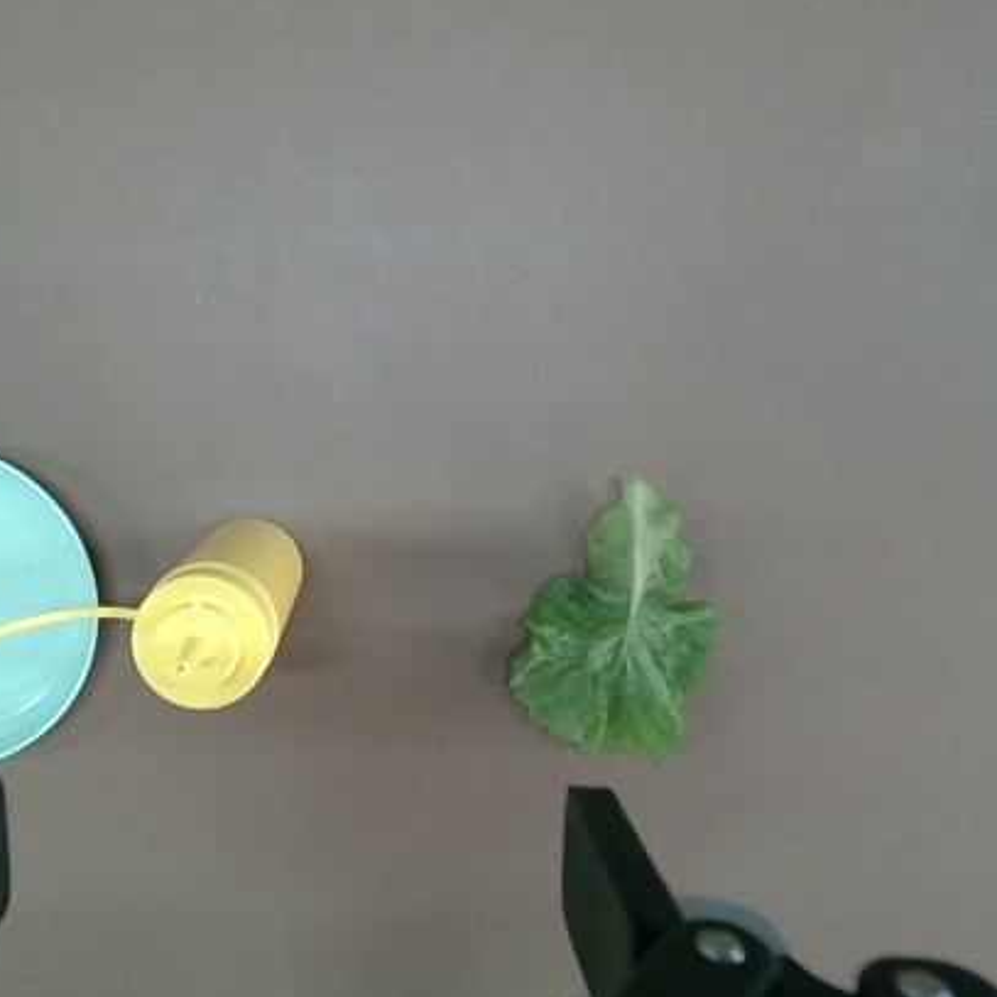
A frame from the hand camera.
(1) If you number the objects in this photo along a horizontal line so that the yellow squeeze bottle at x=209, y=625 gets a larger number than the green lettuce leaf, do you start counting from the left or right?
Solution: right
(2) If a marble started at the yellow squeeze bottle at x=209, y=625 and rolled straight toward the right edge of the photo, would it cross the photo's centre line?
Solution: yes
